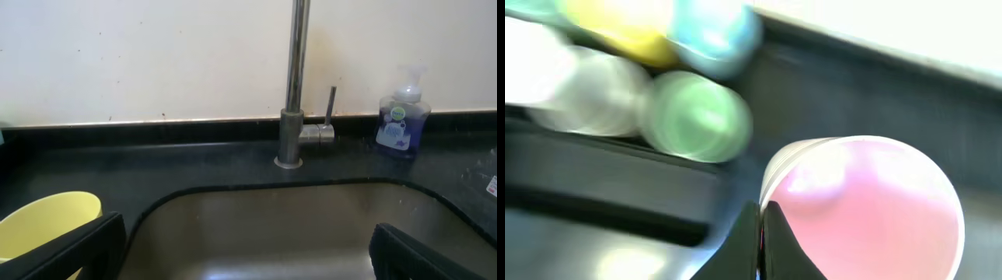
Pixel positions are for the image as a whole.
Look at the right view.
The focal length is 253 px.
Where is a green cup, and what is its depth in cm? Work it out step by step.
Pixel: (696, 117)
Edges: (686, 158), (706, 79)
Apparent span = sqrt((706 - 686)^2 + (158 - 79)^2) = 81 px
True span: about 7.9 cm
Depth = focal length * true span / apparent span = 253 * 7.9 / 81 = 24.7 cm
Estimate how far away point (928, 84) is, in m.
0.329
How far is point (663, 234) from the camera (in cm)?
29.3
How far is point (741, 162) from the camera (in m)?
0.318
